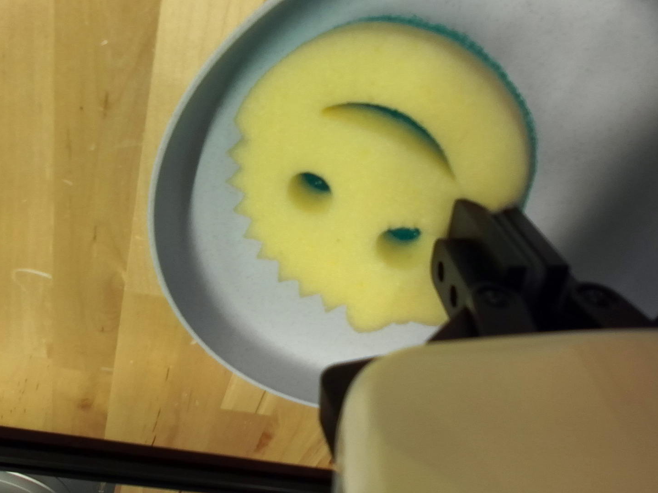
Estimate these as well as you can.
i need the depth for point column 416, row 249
About 6.5 inches

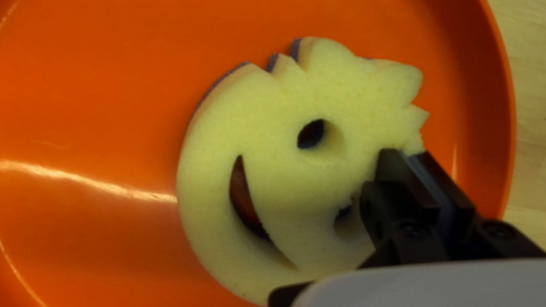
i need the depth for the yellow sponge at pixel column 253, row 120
About 6.1 inches

